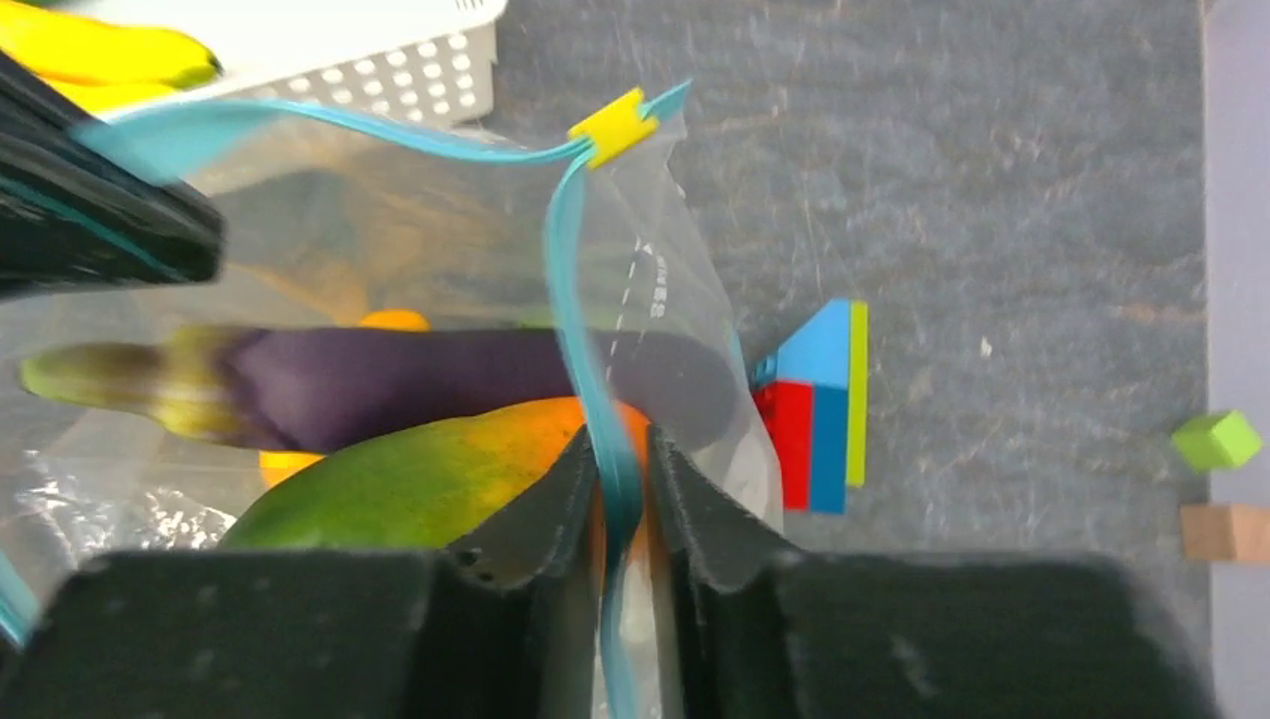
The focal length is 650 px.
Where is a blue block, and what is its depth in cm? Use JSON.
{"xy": [827, 495], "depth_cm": 31.4}
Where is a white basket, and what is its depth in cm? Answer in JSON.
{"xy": [394, 59], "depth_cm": 29.7}
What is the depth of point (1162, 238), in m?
0.42
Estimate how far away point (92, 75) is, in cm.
30.9
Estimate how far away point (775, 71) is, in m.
0.41
